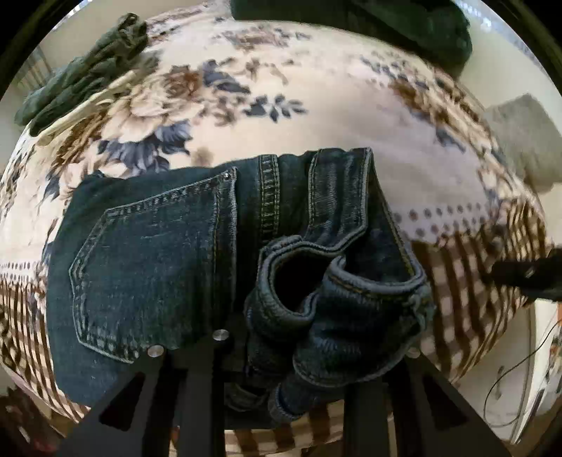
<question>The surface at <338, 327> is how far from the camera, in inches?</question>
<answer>Approximately 2.4 inches.</answer>
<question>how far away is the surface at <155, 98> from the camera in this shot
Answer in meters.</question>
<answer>Close to 0.224 meters.</answer>
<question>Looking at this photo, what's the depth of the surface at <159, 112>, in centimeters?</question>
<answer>Looks like 21.3 centimeters.</answer>
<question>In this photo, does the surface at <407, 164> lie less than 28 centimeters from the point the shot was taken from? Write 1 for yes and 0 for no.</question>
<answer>1</answer>
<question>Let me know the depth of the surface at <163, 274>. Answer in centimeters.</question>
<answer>It's 12.0 centimeters away.</answer>
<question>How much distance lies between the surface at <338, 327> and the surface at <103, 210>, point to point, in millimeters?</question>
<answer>My estimate is 192 millimeters.</answer>
